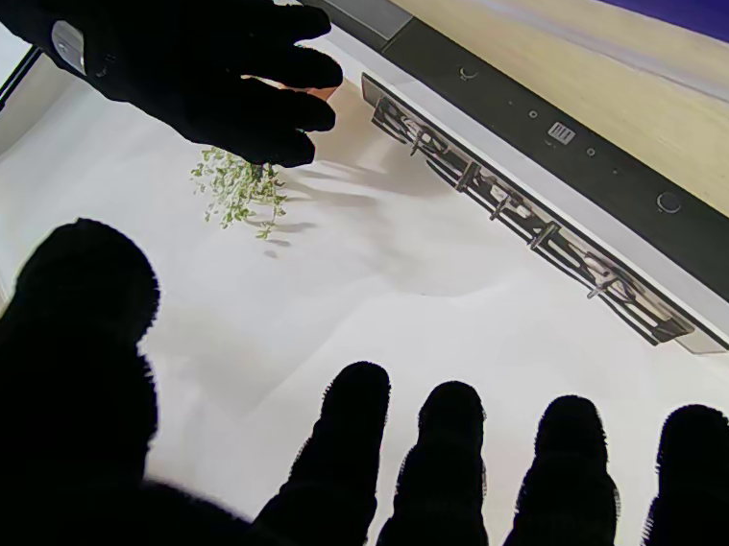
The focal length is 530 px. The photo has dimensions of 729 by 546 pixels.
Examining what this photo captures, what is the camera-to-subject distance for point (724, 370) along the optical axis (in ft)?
1.483

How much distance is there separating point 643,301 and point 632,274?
27mm

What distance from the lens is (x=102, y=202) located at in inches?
33.43

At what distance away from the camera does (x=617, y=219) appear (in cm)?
50.7

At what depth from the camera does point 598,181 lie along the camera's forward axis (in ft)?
1.731

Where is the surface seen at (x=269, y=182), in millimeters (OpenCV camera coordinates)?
(-131, -126, 726)

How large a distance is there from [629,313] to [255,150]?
393 mm

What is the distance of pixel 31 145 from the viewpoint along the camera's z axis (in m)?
0.972

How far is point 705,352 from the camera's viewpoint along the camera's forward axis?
46.1 centimetres

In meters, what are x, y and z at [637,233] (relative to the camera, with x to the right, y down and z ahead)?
(0.264, -0.038, 0.500)

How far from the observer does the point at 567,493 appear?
10.8 cm

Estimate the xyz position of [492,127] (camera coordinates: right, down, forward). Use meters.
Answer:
(0.143, -0.164, 0.579)

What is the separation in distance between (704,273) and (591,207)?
116 millimetres

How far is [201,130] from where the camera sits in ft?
0.834

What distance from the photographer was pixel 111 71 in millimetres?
235
